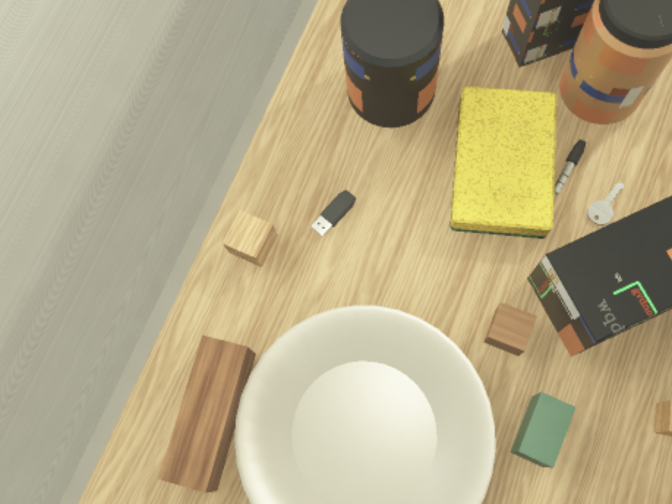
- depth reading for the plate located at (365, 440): 0.565 metres
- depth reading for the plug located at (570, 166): 0.607 metres
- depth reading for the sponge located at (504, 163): 0.592 metres
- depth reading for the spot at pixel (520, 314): 0.559 metres
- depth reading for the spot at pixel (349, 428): 0.568 metres
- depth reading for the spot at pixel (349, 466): 0.561 metres
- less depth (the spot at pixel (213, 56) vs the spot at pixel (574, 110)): The spot at pixel (574, 110)
